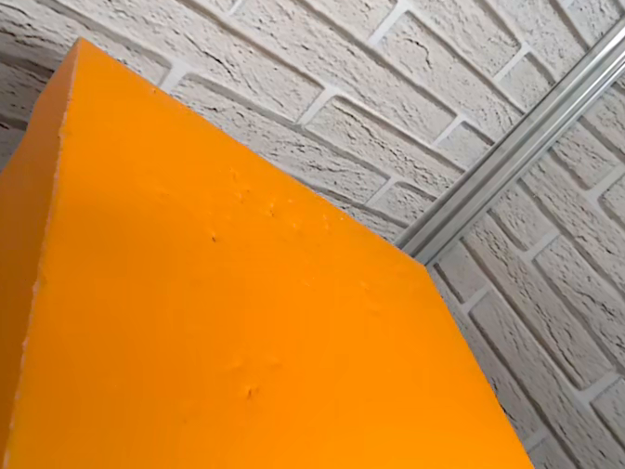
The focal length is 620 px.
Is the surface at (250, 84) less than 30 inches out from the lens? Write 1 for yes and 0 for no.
1

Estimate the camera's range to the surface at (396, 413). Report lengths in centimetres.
25

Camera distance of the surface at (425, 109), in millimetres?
642

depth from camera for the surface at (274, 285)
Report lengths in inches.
10

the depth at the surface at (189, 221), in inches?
10

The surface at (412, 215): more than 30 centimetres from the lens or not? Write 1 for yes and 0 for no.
1

